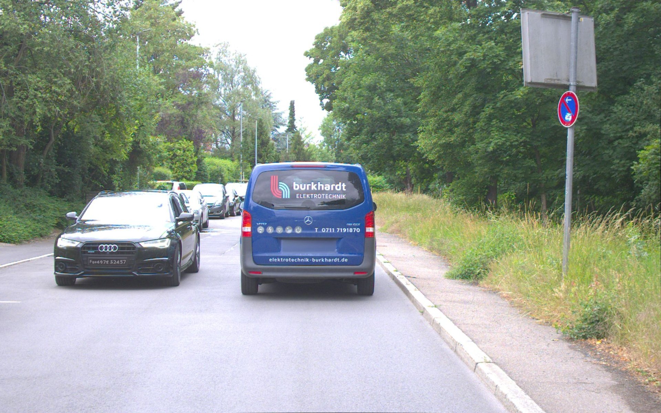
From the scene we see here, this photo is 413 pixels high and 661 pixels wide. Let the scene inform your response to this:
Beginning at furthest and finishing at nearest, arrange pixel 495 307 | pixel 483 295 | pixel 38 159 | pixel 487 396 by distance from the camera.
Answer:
pixel 38 159, pixel 483 295, pixel 495 307, pixel 487 396

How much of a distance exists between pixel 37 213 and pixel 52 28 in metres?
5.23

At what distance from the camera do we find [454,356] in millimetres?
10898

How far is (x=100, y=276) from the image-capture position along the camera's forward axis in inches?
681

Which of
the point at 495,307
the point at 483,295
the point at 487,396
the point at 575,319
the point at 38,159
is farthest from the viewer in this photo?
the point at 38,159

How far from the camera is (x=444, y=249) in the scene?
26166 millimetres

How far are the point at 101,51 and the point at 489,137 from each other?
39.0 ft

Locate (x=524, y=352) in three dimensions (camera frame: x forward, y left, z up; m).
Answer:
(10.55, -1.76, -1.33)

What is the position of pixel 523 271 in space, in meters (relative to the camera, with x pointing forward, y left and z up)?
(16.25, -2.69, -0.94)

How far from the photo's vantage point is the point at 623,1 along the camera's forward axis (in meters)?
35.8

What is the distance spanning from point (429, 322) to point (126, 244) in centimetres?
569

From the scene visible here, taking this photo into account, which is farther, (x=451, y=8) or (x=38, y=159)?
(x=451, y=8)

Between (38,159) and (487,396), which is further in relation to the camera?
(38,159)

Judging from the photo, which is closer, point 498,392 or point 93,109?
point 498,392

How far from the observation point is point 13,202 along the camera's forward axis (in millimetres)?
30902

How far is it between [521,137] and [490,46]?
5224 mm

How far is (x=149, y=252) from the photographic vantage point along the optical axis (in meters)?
17.3

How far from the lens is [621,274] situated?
1165 cm

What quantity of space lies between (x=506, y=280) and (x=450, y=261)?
7011 mm

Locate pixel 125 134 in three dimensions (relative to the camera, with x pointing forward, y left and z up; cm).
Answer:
(3971, 683, 229)

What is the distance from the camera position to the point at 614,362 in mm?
9925

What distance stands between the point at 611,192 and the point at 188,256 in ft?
97.8

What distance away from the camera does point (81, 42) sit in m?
30.9
